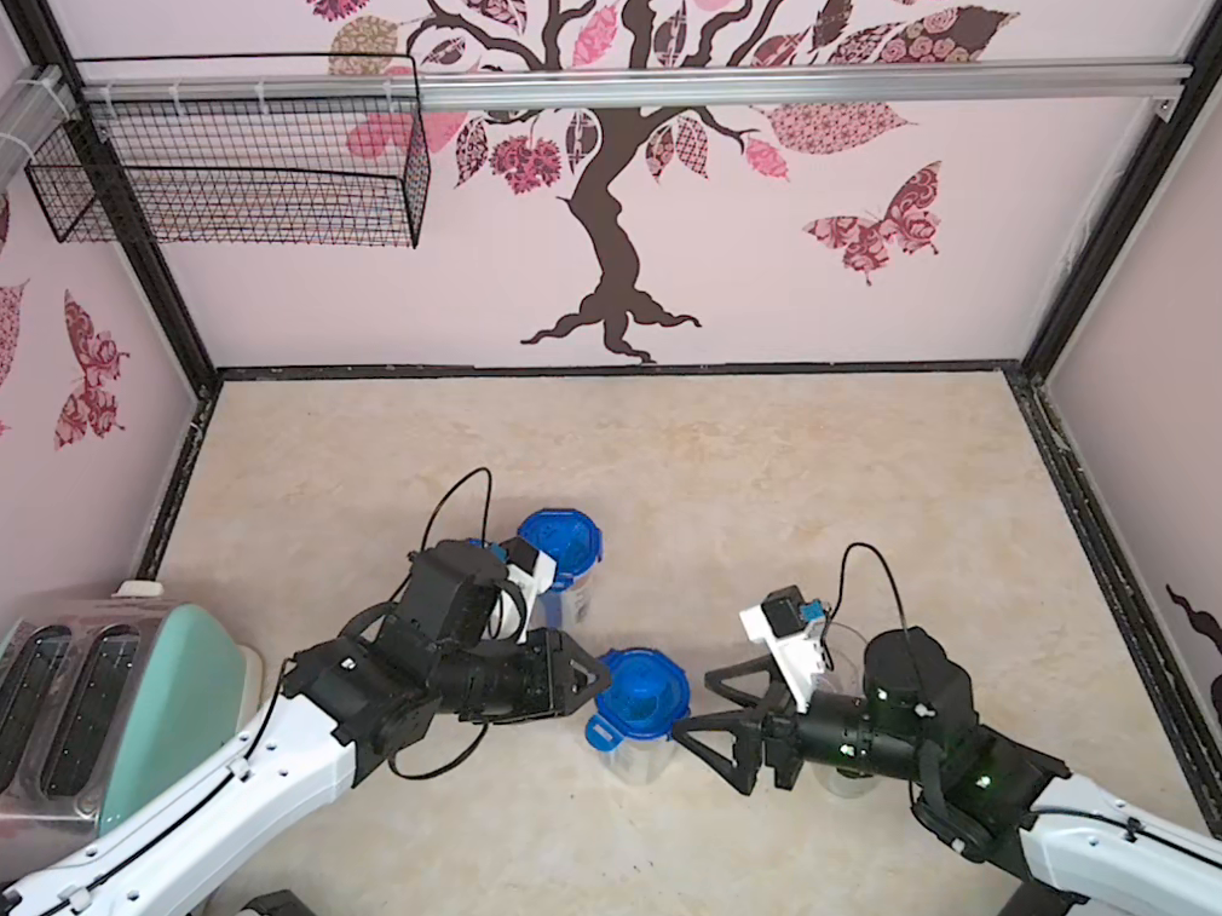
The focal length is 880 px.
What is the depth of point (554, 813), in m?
0.853
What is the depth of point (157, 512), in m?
1.151
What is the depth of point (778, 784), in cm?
68.7
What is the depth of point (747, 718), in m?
0.676
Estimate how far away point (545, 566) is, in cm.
75.2
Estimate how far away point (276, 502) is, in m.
1.102
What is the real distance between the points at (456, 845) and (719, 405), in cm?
65.1
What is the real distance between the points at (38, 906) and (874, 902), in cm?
68.7
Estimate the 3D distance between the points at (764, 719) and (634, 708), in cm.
13.3
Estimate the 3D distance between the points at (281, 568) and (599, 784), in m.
0.450
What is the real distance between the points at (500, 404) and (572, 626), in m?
0.380
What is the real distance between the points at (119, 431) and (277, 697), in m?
0.681
